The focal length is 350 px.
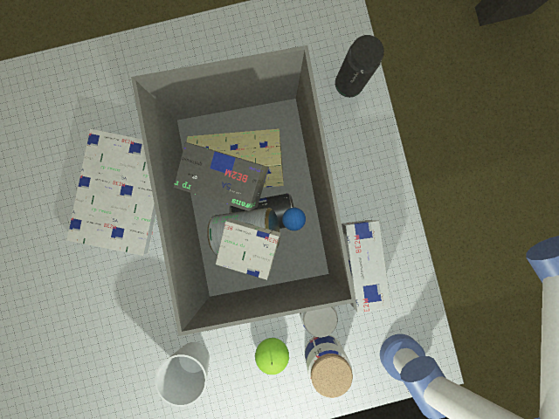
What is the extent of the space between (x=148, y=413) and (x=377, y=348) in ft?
1.602

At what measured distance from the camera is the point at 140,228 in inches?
27.45

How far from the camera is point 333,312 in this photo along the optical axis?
2.028 feet

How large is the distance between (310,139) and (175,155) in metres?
0.252

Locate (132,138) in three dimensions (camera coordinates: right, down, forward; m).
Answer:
(-0.292, -0.141, 0.700)

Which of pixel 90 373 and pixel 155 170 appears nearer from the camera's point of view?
pixel 155 170

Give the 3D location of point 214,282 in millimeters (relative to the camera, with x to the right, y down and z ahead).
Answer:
(-133, 149, 723)

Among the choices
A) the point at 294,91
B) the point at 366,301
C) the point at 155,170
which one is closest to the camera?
the point at 155,170

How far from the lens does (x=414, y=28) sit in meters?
1.700

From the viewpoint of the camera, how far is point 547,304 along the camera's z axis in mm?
443

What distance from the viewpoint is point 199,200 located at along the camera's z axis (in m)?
0.725

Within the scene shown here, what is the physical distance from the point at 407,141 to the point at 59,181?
4.795 feet

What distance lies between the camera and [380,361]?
72.8cm

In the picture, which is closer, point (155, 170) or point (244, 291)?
point (155, 170)

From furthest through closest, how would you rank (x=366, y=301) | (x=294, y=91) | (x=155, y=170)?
(x=294, y=91) → (x=366, y=301) → (x=155, y=170)

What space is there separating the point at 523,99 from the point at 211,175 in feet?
5.909

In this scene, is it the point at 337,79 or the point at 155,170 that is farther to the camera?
the point at 337,79

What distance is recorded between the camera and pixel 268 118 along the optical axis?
0.730 meters

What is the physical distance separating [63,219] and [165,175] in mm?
310

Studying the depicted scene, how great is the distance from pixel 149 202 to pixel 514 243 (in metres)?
1.709

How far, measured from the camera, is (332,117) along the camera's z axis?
73.5 cm

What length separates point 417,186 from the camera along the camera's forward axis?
168.9 cm

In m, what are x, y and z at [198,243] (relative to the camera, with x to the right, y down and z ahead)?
(-0.163, 0.070, 0.713)
